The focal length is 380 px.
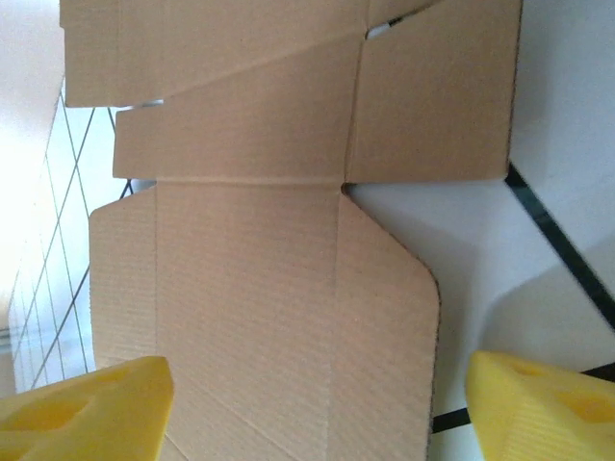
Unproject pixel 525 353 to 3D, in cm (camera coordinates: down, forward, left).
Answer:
(2.9, 8.9, -5.2)

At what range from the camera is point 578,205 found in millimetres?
82

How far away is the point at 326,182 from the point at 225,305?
0.280 feet

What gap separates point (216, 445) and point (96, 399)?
147 millimetres

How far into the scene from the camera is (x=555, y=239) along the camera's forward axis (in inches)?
3.34

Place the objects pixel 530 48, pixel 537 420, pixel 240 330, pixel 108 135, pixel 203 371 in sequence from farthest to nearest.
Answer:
1. pixel 108 135
2. pixel 203 371
3. pixel 240 330
4. pixel 530 48
5. pixel 537 420

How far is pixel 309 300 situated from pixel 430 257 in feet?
0.171

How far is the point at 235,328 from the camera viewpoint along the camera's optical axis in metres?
0.178

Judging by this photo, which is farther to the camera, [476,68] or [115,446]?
[476,68]

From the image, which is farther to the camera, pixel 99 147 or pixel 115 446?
pixel 99 147

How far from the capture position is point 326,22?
0.132m

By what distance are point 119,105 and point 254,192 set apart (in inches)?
6.49

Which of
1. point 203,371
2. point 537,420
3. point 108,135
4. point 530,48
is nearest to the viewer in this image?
point 537,420

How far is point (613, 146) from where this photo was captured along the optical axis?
0.077 metres

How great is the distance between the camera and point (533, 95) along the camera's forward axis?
8.7 cm

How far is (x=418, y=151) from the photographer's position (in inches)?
4.25

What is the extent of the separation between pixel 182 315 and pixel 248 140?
109 mm

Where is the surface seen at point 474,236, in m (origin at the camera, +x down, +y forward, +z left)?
(0.002, 0.098, -0.043)

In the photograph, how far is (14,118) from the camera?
1.343 ft

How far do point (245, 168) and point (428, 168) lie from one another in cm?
8.8

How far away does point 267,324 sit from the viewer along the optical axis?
0.160m

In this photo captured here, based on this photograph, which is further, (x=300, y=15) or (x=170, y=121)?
(x=170, y=121)

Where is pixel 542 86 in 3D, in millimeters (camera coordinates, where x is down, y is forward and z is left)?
(-33, 86, -54)
